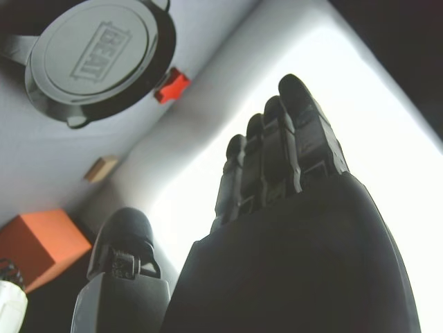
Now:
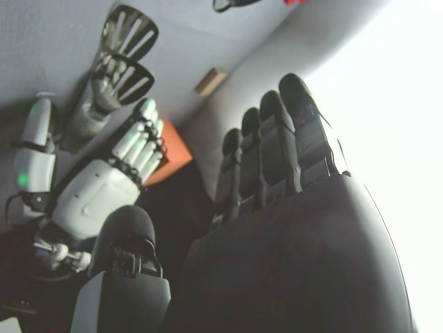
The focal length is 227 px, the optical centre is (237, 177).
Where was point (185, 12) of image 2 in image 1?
[41, 129]
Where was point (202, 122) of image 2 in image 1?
[103, 202]
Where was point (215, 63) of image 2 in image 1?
[102, 153]
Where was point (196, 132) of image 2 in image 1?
[98, 212]
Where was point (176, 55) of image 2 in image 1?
[44, 160]
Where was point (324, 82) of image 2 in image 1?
[213, 159]
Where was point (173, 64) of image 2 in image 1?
[44, 167]
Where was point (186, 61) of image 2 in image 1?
[61, 161]
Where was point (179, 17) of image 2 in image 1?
[35, 134]
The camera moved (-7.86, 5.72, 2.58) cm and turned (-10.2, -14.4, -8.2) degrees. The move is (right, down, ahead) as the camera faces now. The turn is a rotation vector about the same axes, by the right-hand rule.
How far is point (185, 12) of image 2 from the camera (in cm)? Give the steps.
Match in image 1: (41, 129)
Lens distortion: small
Corrected for the turn = (41, 129) rotated by (10.2, 14.4, 8.2) degrees = (126, 75)
Disparity in y = 75 - 12 = 63 px
Pixels from centre = 75 - 177 = -102 px
Depth = (focal length * move down - pixels from centre * move ahead) / disparity = (227 * 5.72 - (-102) * 2.58) / 63 = (1298.44 - (-263.16)) / 63 = 1561.6 / 63 = 24.8 cm
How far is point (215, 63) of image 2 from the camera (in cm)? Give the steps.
Match in image 1: (102, 153)
Lens distortion: small
Corrected for the turn = (102, 153) rotated by (10.2, 14.4, 8.2) degrees = (174, 102)
Disparity in x = 174 - 215 = -41 px
Pixels from centre = 174 - 237 = -63 px
Depth = (focal length * move right - pixels from centre * move ahead) / disparity = (227 * (-7.86) - (-63) * 2.58) / (-41) = (-1784.22 - (-162.54)) / (-41) = -1621.68 / (-41) = 39.6 cm
